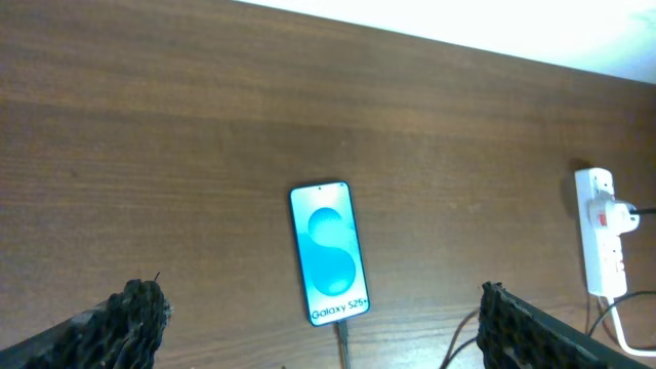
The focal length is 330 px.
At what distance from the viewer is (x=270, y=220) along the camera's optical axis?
38.0 cm

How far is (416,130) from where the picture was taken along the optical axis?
1.535 feet

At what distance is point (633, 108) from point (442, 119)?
1.570ft

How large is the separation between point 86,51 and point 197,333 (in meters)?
0.31

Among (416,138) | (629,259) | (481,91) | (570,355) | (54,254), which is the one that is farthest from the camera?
(629,259)

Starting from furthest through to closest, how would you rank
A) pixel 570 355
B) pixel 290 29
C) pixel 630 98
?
pixel 630 98
pixel 290 29
pixel 570 355

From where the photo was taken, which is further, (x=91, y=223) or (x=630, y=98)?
(x=630, y=98)

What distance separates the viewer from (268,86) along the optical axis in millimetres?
403

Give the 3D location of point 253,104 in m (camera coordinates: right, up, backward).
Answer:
(-0.089, 0.096, -0.394)

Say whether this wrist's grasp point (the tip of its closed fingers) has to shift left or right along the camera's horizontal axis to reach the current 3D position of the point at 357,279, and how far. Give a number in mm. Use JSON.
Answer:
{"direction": "right", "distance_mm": 35}

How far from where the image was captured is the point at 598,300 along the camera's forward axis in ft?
1.79

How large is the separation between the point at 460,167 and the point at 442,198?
5.9 cm

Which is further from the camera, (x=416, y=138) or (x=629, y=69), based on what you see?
(x=629, y=69)

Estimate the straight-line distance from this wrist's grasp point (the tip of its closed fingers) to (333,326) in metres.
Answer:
0.32

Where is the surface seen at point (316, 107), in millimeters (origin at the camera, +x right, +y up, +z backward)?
(-16, 99, -421)

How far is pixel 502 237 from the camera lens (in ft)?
1.62

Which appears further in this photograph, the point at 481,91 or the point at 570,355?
the point at 481,91

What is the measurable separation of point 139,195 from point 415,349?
371 millimetres

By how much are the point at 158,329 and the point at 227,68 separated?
352 mm

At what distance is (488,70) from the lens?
0.53 meters

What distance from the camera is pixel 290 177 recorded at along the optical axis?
396 millimetres

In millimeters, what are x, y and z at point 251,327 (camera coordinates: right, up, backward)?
(-83, -153, -357)

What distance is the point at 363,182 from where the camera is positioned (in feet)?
1.41

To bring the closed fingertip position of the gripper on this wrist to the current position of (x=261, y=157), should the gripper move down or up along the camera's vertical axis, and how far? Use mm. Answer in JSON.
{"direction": "up", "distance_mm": 66}

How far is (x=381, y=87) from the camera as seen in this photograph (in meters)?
0.46

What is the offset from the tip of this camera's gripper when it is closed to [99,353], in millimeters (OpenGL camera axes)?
(-48, -2, 25)

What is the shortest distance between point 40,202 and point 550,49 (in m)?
0.72
